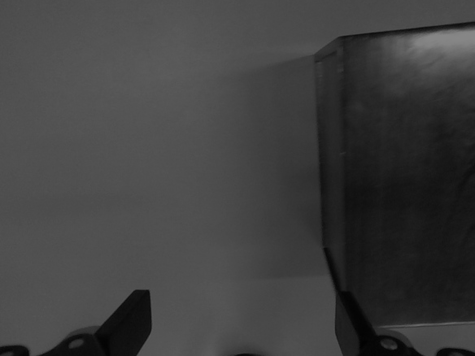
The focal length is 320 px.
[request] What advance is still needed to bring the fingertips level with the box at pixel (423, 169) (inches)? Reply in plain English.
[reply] Something like 6.9 inches.
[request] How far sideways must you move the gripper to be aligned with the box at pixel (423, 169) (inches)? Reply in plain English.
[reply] It comes to 7.1 inches to the right.
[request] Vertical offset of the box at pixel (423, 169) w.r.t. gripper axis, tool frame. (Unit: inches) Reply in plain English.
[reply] Roughly 2.7 inches up.
